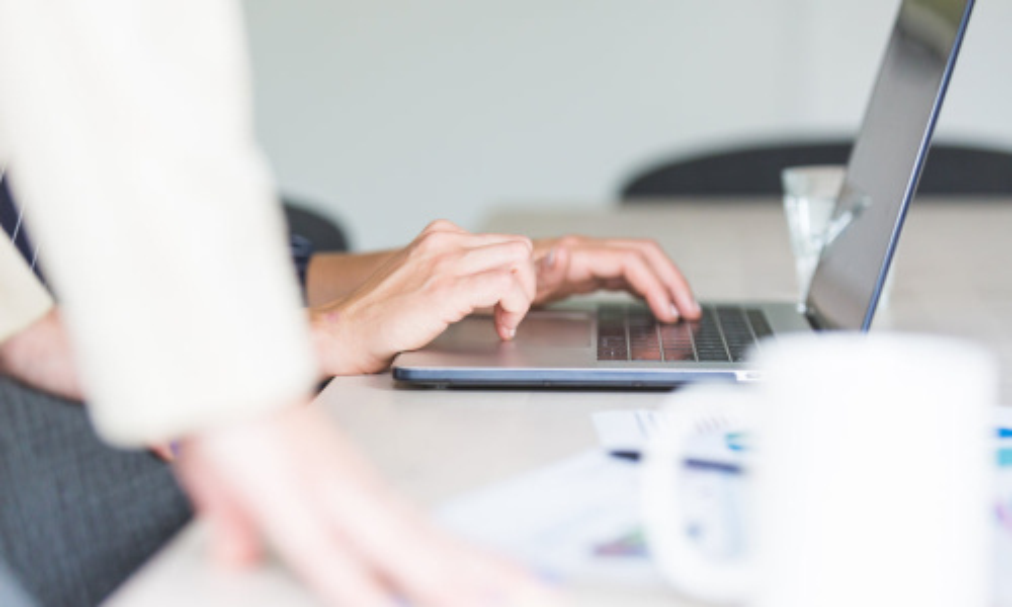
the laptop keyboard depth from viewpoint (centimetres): 115
